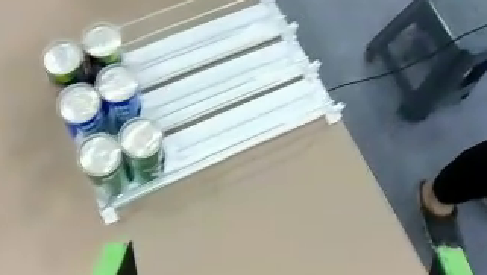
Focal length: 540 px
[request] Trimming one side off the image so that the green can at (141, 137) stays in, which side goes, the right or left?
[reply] right
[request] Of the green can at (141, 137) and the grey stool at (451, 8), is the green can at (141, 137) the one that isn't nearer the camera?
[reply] no
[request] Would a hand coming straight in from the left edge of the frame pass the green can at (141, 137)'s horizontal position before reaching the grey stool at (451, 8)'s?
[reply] yes
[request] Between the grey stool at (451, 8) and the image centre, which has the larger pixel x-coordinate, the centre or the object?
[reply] the object
